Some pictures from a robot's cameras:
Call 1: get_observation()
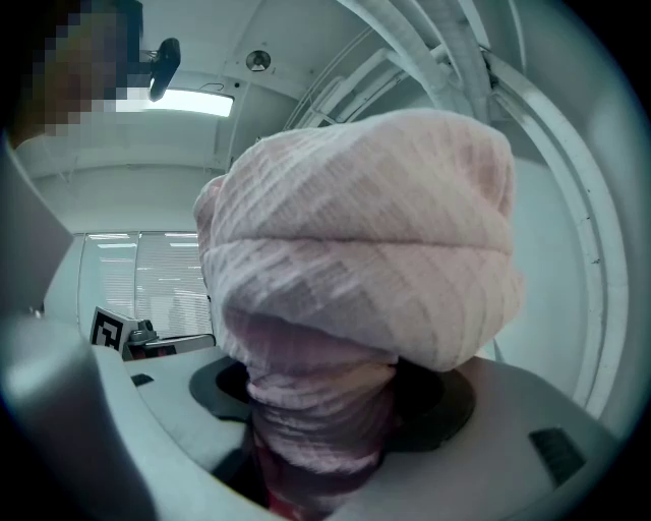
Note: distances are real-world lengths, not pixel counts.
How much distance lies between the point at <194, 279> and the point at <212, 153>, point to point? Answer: 1.96m
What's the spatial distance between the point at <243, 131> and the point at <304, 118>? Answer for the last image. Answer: 0.99m
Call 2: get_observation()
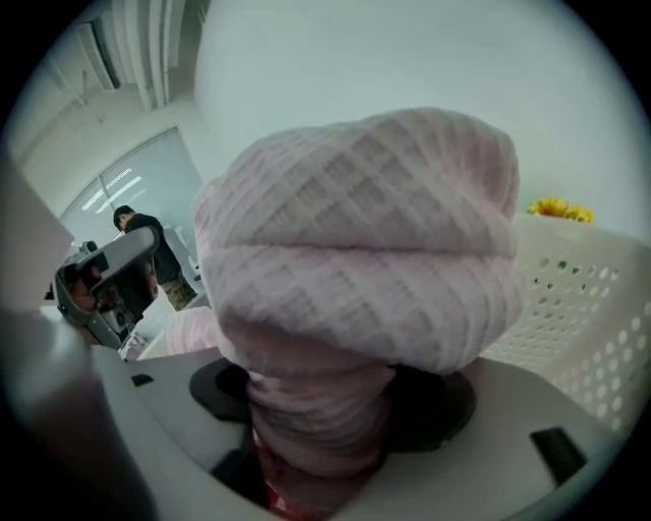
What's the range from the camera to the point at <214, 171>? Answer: 1.39m
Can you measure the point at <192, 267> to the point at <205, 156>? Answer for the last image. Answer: 1.33m
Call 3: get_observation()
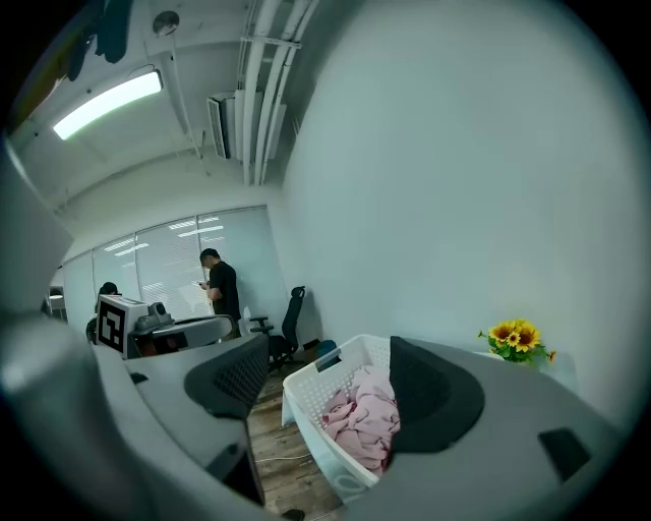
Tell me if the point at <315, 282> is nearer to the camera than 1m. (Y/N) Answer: N
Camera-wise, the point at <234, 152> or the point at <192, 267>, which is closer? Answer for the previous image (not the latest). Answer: the point at <234, 152>
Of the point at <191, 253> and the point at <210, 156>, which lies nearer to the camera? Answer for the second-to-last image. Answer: the point at <210, 156>
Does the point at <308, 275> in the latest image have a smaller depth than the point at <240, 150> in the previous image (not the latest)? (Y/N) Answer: N
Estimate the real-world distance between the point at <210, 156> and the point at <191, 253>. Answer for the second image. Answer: 1.18m
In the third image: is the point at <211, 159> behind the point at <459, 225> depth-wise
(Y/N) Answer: Y
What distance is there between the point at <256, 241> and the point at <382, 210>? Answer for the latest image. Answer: 1.98m
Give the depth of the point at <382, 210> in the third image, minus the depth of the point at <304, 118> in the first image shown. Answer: -0.61m
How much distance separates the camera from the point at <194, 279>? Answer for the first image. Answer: 1.88m
